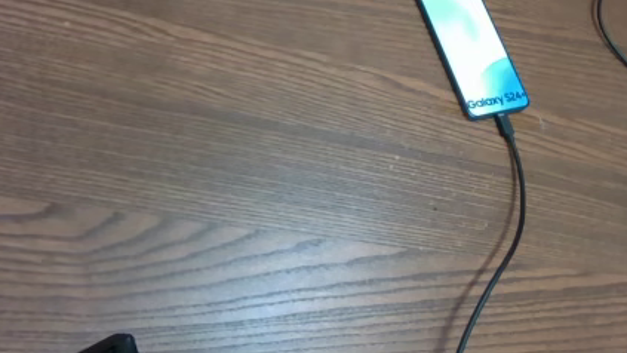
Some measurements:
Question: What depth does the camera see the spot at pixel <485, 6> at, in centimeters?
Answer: 48.7cm

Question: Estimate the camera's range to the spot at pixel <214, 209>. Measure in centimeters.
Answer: 35.9cm

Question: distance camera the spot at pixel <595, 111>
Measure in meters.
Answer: 0.485m

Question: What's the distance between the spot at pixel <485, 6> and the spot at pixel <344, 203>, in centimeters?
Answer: 27.2cm

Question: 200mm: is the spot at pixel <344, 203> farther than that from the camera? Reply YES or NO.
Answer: YES

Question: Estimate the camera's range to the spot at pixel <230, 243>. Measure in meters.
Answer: 0.353m

